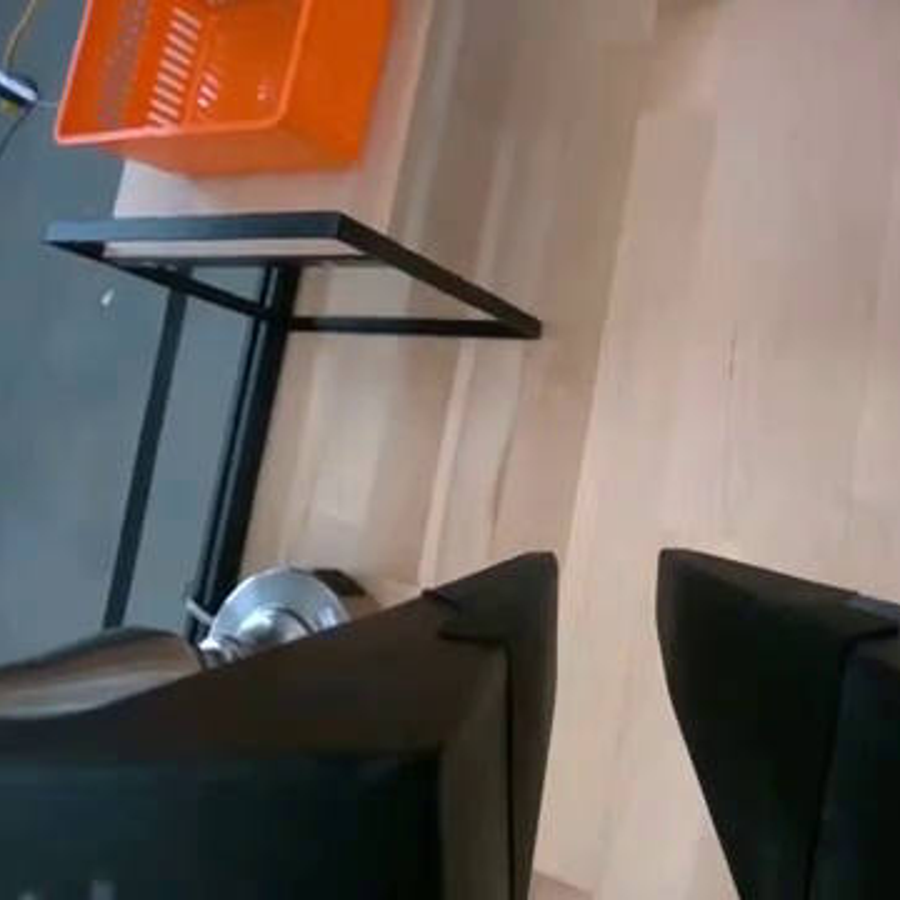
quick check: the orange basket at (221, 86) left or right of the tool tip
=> left
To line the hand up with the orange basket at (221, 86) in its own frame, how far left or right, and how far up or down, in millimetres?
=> 166 left / 94 up
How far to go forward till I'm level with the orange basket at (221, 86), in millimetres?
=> 352
